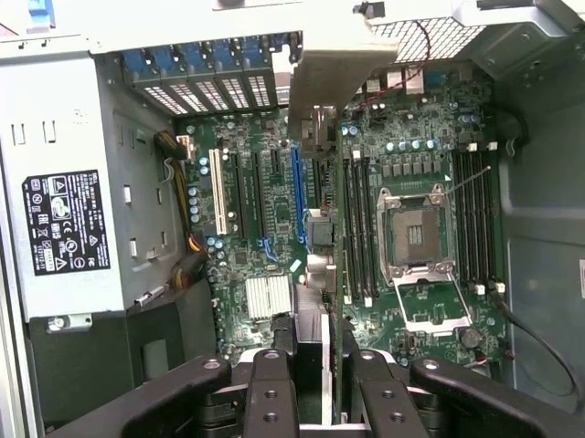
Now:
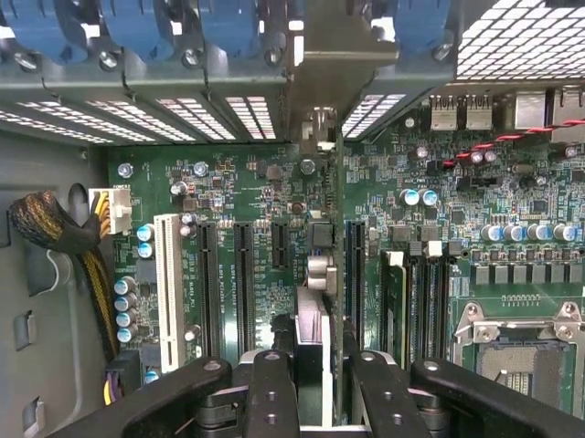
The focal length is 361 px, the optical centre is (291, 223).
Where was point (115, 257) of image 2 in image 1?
[187, 177]
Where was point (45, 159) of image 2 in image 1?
[159, 119]
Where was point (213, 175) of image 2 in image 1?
[237, 128]
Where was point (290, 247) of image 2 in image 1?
[281, 164]
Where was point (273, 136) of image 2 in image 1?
[268, 103]
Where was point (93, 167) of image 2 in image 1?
[173, 128]
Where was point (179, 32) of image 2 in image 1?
[232, 54]
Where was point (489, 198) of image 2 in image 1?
[387, 129]
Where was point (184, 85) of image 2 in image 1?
[235, 72]
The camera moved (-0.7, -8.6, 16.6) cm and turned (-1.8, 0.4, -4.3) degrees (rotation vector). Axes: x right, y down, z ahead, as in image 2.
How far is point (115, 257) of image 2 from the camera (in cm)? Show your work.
Match in image 1: (187, 177)
Lens distortion: small
Without the rotation = (187, 177) rotated by (1.8, -0.4, 4.3) degrees = (188, 157)
Disparity in y = 157 - 257 = -100 px
Pixels from centre = 157 - 223 = -66 px
Depth = (focal length × move down - pixels from centre × move ahead) / disparity = (361 × (-8.6) - (-66) × 16.6) / (-100) = (-3104.6 - (-1095.6)) / (-100) = -2009 / (-100) = 20.1 cm
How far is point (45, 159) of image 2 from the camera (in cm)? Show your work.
Match in image 1: (159, 119)
Lens distortion: small
Without the rotation = (159, 119) rotated by (1.8, -0.4, 4.3) degrees = (164, 96)
Disparity in x = 164 - 45 = 119 px
Pixels from centre = 164 - 291 = -127 px
Depth = (focal length × move right - pixels from centre × move ahead) / disparity = (361 × (-0.7) - (-127) × 16.6) / 119 = (-252.7 - (-2108.2)) / 119 = 1855.5 / 119 = 15.6 cm
